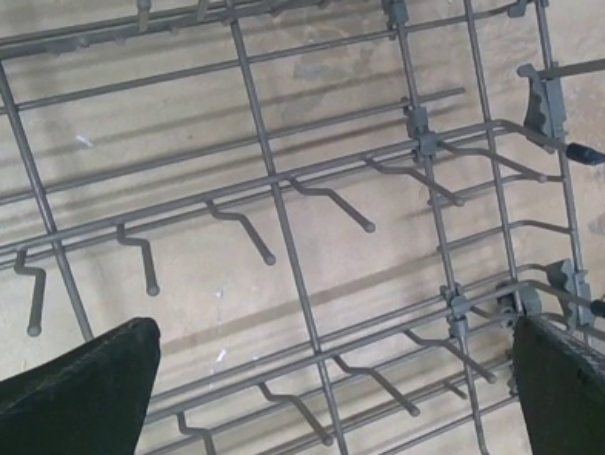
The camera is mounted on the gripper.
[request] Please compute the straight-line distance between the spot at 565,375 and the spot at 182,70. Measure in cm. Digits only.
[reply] 27.8
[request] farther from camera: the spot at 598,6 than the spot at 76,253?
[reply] yep
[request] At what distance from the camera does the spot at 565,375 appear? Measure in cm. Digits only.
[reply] 10.6
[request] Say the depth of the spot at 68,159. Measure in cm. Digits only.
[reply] 32.6
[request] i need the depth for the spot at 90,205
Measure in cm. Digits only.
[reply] 33.1
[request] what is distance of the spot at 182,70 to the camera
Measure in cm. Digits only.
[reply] 33.4
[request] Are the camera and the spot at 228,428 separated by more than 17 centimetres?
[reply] yep
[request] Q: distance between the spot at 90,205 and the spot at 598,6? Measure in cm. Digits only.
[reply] 35.5
